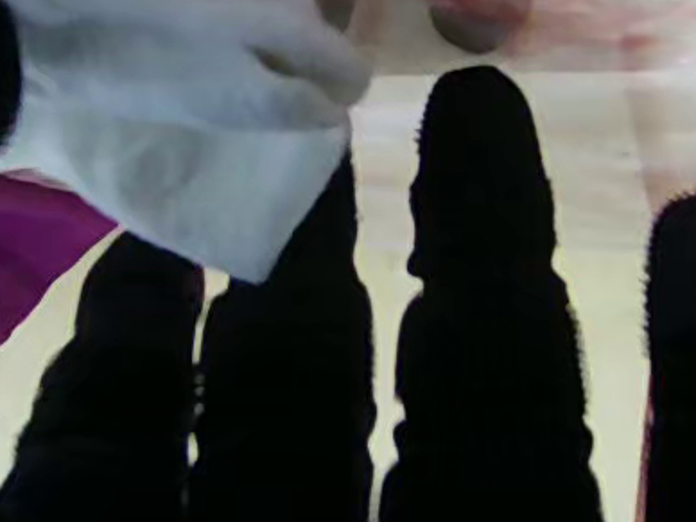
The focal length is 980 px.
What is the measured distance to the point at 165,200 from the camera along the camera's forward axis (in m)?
0.11

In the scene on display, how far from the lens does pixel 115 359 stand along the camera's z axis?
4.86 inches

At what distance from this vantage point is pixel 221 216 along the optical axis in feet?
0.37

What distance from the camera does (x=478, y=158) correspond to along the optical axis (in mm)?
128

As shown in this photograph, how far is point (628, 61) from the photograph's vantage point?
0.514 ft

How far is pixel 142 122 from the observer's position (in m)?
0.11

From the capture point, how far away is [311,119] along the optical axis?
4.38 inches

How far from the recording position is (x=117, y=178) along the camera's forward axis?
4.29 inches

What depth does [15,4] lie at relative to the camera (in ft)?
0.30
